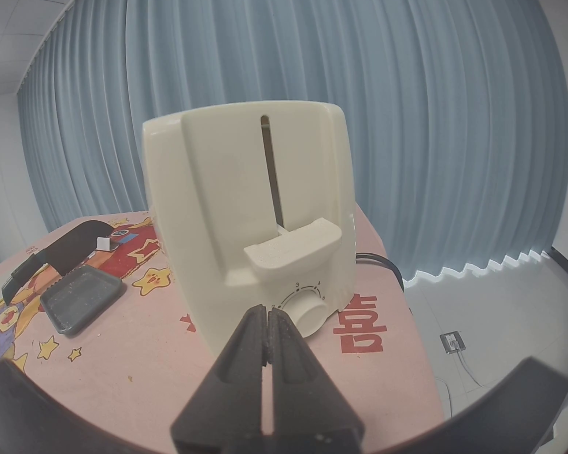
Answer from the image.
Q: What depth would a depth sensor at the camera report for point (216, 338)?
A: Maybe 0.103 m.
Q: In the actual world, point (344, 317) is how far from point (319, 181)?
A: ~0.117 m
Q: Figure out whether point (344, 317) or point (319, 181) is nearer the camera.
A: Point (319, 181), by the look of it.
Q: From this vantage point, how far off is point (390, 243)?
A: 1.049 m or so.
